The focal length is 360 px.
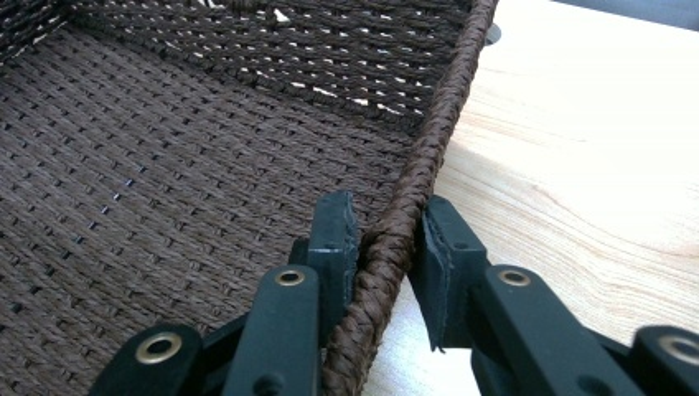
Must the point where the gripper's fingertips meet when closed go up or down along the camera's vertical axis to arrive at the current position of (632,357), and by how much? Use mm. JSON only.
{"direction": "down", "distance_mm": 19}

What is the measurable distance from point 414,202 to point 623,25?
0.363 m

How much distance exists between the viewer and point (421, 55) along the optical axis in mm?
207

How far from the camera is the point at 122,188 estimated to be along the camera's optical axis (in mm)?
225

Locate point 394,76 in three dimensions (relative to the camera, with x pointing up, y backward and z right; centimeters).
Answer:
(7.5, -22.3, 2.9)

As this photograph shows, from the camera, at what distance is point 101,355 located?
0.168 m

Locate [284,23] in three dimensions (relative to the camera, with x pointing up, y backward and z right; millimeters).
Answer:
(114, -234, -42)

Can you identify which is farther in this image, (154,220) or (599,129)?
(599,129)

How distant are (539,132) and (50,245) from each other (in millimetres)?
322

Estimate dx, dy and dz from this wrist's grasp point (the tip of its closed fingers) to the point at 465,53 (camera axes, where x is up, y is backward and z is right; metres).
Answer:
(0.068, -0.040, 0.041)

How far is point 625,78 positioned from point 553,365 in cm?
32.9

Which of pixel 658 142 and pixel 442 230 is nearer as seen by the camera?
pixel 442 230

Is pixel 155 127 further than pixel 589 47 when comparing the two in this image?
No

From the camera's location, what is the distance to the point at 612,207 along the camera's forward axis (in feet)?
0.730

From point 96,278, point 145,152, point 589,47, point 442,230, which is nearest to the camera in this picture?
point 442,230

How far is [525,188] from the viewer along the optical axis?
0.760 feet

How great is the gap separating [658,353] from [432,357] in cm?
13.8

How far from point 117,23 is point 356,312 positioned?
33.8cm

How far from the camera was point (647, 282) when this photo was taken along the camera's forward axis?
196 mm

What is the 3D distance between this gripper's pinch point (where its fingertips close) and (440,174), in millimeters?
141

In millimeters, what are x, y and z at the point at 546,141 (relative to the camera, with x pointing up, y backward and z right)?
(40, -254, 141)

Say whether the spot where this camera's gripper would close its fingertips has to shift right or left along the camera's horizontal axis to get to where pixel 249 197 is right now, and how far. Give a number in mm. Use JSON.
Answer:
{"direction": "left", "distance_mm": 69}

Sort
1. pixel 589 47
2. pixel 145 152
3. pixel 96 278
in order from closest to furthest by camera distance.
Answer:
pixel 96 278
pixel 145 152
pixel 589 47

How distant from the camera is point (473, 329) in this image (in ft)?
0.242

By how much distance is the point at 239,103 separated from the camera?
0.262 m

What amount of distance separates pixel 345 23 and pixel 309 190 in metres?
0.103

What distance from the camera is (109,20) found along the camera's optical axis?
29.6 centimetres
